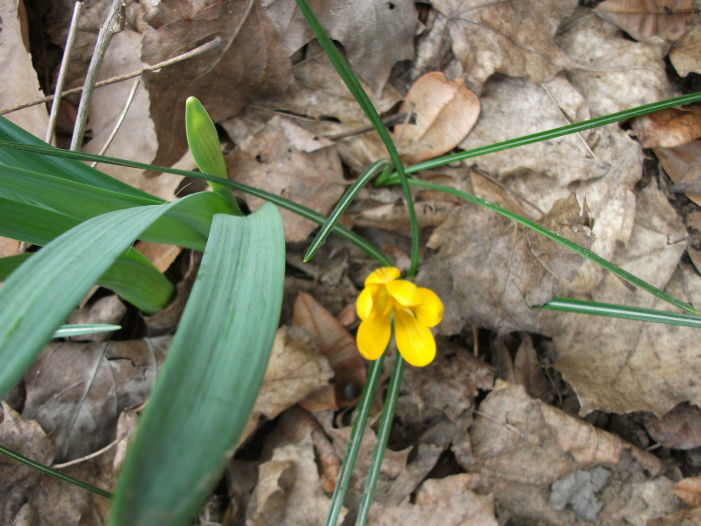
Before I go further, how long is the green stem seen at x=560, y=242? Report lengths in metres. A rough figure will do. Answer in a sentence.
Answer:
The real-world length of the green stem seen at x=560, y=242 comes to approximately 0.08 metres.
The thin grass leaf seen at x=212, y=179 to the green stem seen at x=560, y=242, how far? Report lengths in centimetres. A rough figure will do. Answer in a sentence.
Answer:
The thin grass leaf seen at x=212, y=179 and the green stem seen at x=560, y=242 sit about 9 centimetres from each other.
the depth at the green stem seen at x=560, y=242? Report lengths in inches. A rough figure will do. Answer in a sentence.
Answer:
The green stem seen at x=560, y=242 lies at roughly 5 inches from the camera.
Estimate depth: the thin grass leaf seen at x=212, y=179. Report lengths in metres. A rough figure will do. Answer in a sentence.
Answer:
The thin grass leaf seen at x=212, y=179 sits 0.13 metres from the camera.
